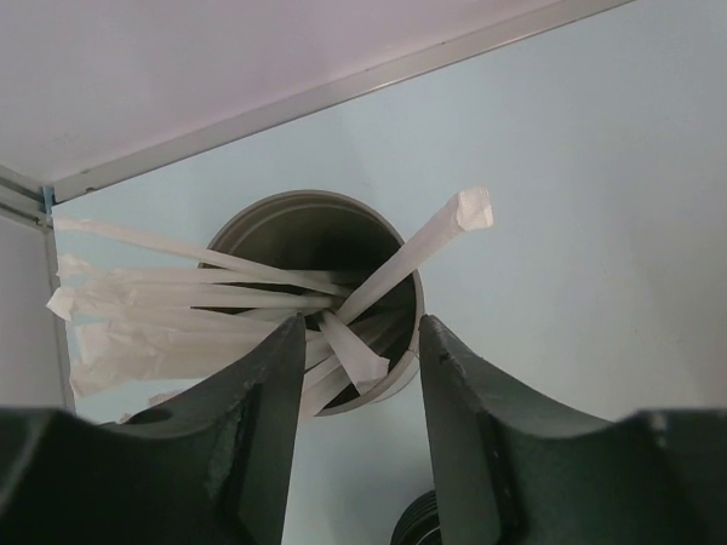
### Give me the depth of the surface at (559,286). Use inches.
13.5 in

### In three-dimensional space, how far apart are the surface at (587,388) and the surface at (543,204) (inches)?
5.4 in

### How far back from the lens is the surface at (297,201) (inches)?
9.3 in

### How far away from the viewer does the surface at (543,204) sit (inches)?
14.1 in

### Depth check: is the surface at (267,326) in front of the surface at (587,388) from the camera's point of view? (Y/N)
Y

### please estimate depth for the surface at (658,369)
Use inches.
12.6 in

### For this image, determine the depth of the surface at (641,383). Use inches.
12.6 in

